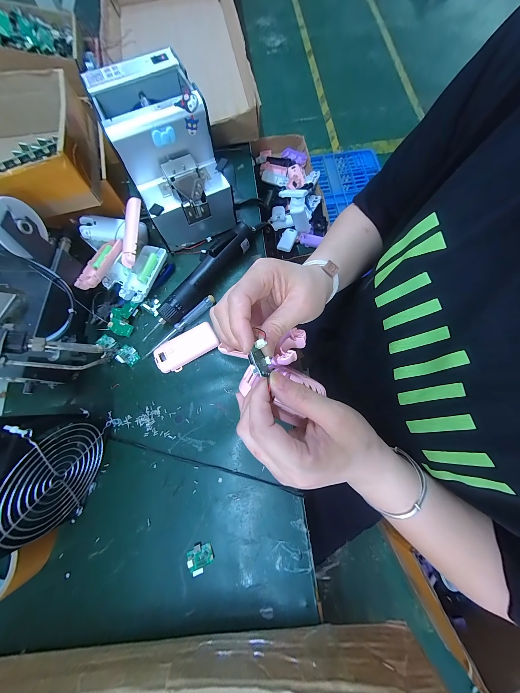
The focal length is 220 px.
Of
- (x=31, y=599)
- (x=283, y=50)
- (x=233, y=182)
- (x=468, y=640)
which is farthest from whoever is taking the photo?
(x=283, y=50)

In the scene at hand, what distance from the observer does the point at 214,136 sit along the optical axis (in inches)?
16.24

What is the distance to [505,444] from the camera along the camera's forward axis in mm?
150

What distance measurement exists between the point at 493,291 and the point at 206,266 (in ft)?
1.044

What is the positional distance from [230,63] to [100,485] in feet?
3.844

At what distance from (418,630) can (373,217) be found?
1.257 metres

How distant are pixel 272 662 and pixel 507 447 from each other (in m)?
0.295

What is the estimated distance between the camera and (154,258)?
0.347 metres

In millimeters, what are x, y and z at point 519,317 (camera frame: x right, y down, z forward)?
(177, -20, 151)

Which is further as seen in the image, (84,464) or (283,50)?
(283,50)

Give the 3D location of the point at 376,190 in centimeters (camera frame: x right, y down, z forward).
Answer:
(15.4, -20.6, 29.1)

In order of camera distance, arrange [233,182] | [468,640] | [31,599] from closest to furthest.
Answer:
1. [31,599]
2. [233,182]
3. [468,640]

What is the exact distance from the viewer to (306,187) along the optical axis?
752mm

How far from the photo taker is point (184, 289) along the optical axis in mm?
328

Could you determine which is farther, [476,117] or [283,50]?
[283,50]

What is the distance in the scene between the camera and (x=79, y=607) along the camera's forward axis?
26.1 centimetres

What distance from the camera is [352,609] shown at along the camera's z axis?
720 mm

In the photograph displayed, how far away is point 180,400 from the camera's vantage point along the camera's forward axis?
0.320m

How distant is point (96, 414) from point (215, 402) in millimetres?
169

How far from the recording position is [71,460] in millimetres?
253

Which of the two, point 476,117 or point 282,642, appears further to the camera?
point 282,642

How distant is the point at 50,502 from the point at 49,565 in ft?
0.374

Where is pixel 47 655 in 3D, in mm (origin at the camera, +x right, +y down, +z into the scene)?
(-236, 342, 245)
